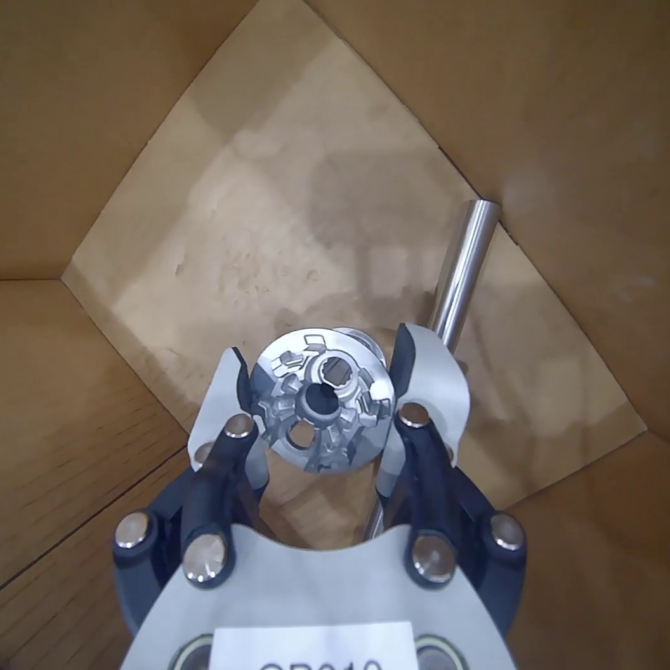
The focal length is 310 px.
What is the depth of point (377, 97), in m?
0.138
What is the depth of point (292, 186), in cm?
15.6
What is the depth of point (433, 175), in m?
0.141
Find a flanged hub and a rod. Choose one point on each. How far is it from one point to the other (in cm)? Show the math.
Flanged hub: pixel (324, 404), depth ≈ 11.0 cm
Rod: pixel (466, 267), depth ≈ 13.5 cm
Difference across the image ≈ 8.3 cm
Depth difference = 13.5 - 11.0 = 2.5 cm
Total distance = √(difference across the image² + depth difference²) = √(8.3² + 2.5²) = 8.7 cm
